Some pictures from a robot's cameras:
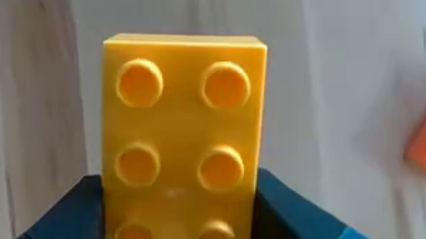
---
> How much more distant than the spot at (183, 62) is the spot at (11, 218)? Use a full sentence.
The depth offset of the spot at (11, 218) relative to the spot at (183, 62) is 6 inches.
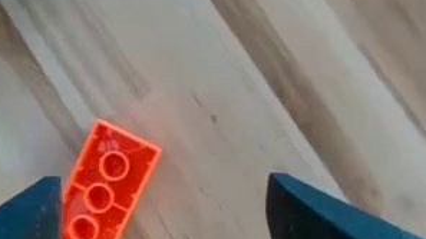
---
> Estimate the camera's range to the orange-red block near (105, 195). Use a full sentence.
The distance between the lens and the orange-red block near (105, 195) is 8 inches.
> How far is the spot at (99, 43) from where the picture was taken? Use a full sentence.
The spot at (99, 43) has a depth from the camera of 9 inches.
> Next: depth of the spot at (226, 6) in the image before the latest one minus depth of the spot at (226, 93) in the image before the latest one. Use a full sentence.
The extra depth of the spot at (226, 6) in the image before the latest one over the spot at (226, 93) in the image before the latest one is 7 inches.
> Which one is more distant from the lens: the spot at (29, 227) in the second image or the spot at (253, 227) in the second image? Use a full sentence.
Comparing the spot at (253, 227) in the second image and the spot at (29, 227) in the second image, the more distant object is the spot at (253, 227) in the second image.
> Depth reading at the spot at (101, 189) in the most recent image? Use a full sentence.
The distance from the camera to the spot at (101, 189) in the most recent image is 8 inches.
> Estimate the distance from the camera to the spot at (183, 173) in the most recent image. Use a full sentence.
The distance between the camera and the spot at (183, 173) in the most recent image comes out to 9 inches.
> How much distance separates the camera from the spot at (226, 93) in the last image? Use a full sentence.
Looking through the camera, the spot at (226, 93) in the last image is about 9 inches away.
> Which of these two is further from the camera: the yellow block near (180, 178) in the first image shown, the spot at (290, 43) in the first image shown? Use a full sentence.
Of the yellow block near (180, 178) in the first image shown and the spot at (290, 43) in the first image shown, the one sitting further away is the spot at (290, 43) in the first image shown.
